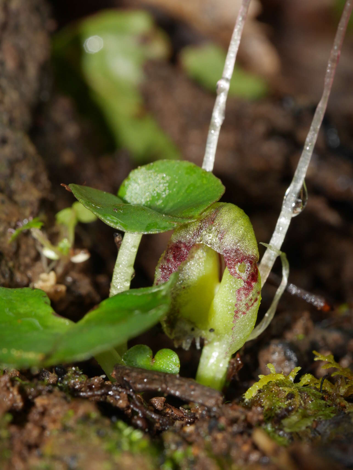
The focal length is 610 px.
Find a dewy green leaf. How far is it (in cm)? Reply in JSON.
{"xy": [153, 197], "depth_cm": 5.2}
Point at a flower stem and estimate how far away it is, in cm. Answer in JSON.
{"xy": [213, 365], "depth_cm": 5.2}
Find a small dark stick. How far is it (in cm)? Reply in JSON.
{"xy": [167, 385], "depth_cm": 4.5}
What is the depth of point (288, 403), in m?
0.047
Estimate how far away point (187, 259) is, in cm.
5.2
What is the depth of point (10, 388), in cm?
4.4
